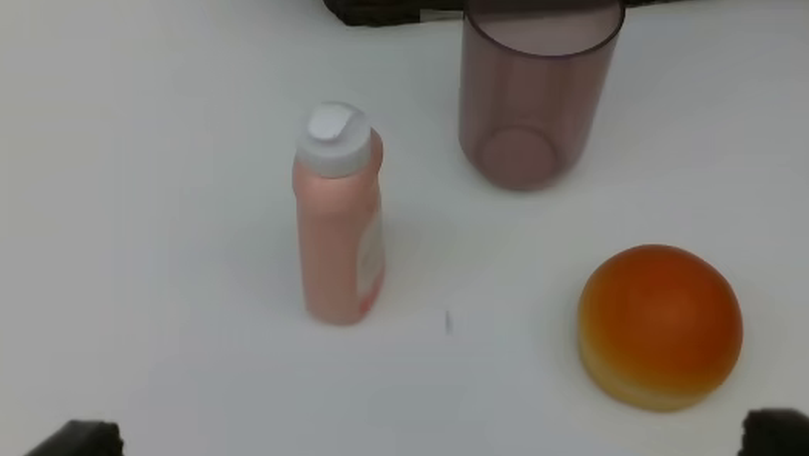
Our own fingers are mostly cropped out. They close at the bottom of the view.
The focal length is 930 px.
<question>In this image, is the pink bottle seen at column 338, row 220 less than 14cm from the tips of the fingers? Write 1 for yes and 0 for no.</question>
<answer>0</answer>
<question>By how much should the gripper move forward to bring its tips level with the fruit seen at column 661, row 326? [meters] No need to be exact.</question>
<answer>0.22</answer>
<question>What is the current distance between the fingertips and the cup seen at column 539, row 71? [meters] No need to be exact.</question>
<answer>0.28</answer>
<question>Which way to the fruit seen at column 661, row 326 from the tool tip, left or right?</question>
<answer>right</answer>
